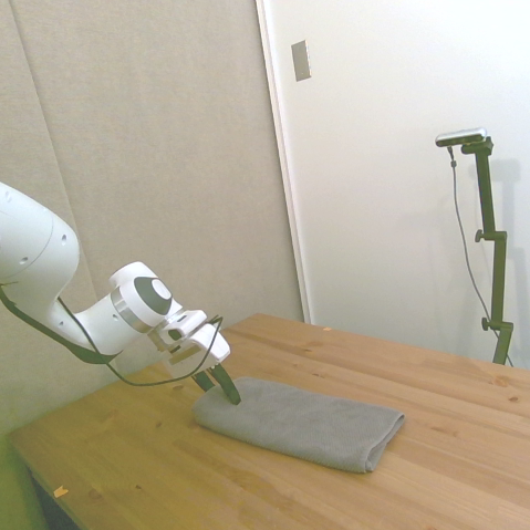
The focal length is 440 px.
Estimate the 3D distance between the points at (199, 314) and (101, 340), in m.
0.175
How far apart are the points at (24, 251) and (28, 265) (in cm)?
2.3
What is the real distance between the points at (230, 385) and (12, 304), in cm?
41.6
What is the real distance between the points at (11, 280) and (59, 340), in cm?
18.1
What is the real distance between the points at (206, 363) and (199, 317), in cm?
9.3
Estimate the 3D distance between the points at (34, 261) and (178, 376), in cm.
46.6
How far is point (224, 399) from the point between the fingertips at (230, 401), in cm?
2.7
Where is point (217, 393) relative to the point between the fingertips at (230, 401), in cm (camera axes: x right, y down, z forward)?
-3.1, -1.2, 1.5
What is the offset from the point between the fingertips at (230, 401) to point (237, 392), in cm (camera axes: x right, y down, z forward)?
1.8, -2.5, -2.1
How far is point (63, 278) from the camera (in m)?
0.595
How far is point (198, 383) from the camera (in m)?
0.926
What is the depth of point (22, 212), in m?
0.524
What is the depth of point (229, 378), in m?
0.889
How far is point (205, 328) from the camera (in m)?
0.840
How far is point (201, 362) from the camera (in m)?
0.862
